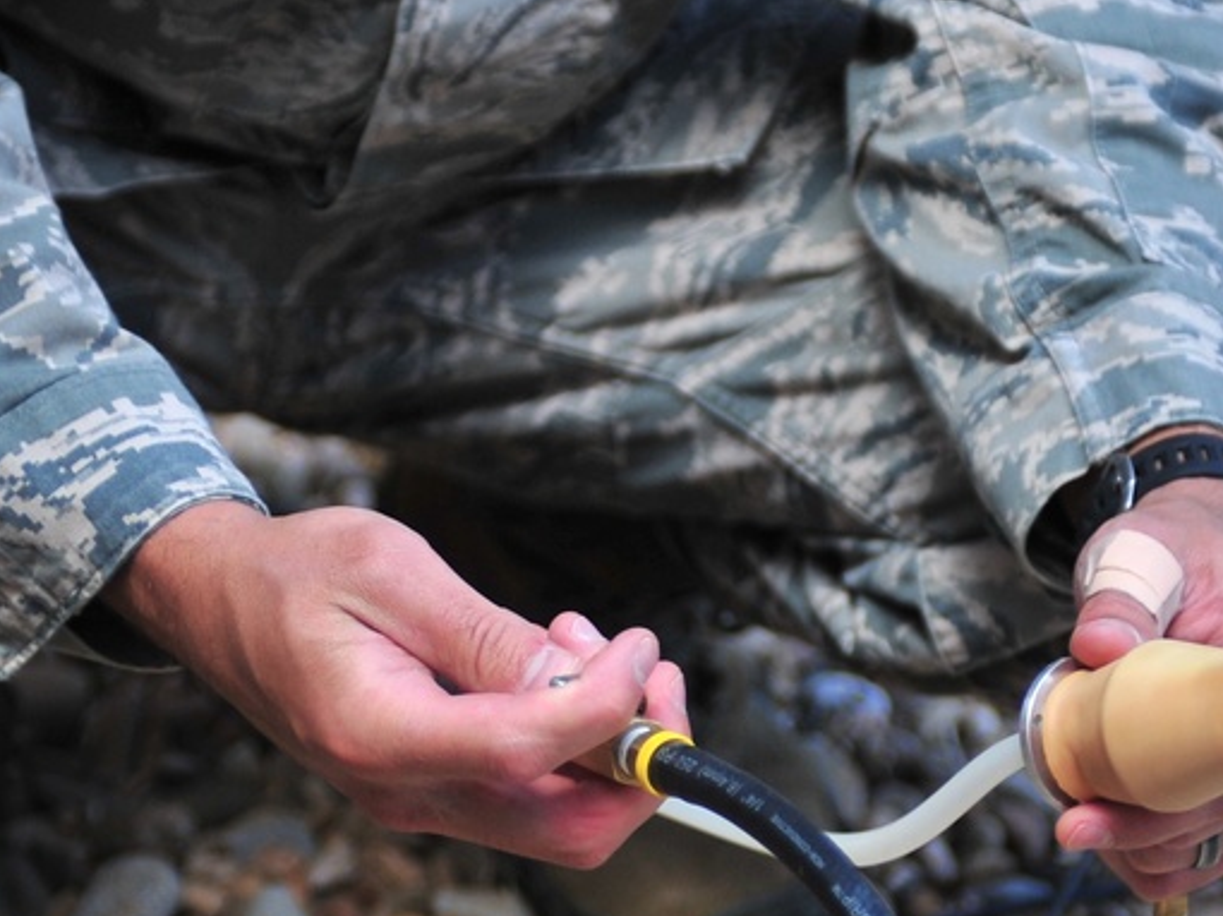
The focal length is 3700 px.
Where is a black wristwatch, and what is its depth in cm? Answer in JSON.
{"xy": [1207, 461], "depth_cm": 125.6}
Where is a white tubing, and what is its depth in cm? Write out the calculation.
Position in the image: (898, 828)
Opposite edges: (658, 814), (1017, 770)
Size in pixels = √((1017 − 658)² + (814 − 770)²) = 362 px
Actual size ≈ 11.4 cm
Distance from the camera = focal length × actual size ÷ size in pixels = 3700 × 11.4 ÷ 362 = 116.5 cm
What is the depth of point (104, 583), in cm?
118.4
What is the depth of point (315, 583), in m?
1.11
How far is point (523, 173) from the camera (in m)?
1.45
